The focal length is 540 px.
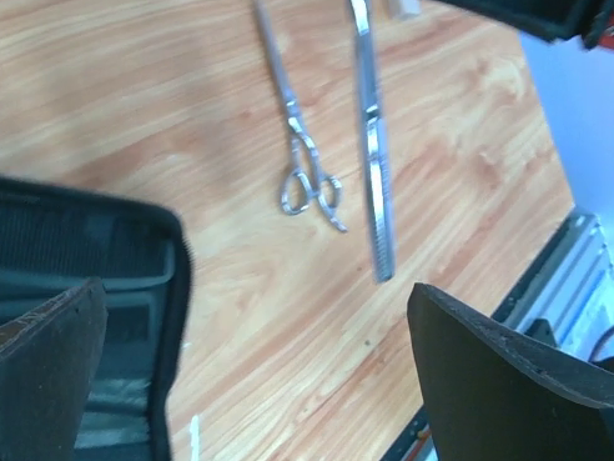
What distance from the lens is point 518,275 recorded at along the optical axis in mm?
561

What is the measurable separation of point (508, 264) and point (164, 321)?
15.27 inches

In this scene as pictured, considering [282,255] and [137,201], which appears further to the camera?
[282,255]

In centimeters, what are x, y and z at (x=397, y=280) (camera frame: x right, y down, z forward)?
(6.9, 3.9, 42.9)

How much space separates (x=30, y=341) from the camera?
0.095m

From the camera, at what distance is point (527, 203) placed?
1.940ft

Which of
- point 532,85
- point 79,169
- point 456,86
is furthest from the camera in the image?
point 532,85

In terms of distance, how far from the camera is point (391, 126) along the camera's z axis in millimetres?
445

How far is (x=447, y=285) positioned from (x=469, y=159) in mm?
128

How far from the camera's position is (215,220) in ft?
1.048

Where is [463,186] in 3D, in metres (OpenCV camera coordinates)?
(0.142, -0.040, 0.508)

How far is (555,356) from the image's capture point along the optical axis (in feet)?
0.325

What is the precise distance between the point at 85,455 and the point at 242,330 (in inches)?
4.44

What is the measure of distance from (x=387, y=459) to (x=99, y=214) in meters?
0.279

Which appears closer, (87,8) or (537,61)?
(87,8)

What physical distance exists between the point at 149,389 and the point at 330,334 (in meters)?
0.141

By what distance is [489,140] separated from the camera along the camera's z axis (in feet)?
1.805

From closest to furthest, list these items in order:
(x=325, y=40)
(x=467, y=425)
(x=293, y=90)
(x=467, y=425) < (x=293, y=90) < (x=325, y=40)

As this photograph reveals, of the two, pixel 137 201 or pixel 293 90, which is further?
pixel 293 90

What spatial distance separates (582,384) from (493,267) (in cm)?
46.5

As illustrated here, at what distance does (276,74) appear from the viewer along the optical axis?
0.362m

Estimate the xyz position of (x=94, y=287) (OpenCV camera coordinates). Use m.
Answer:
(-0.054, 0.015, 0.133)

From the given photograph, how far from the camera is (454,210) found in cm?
49.5
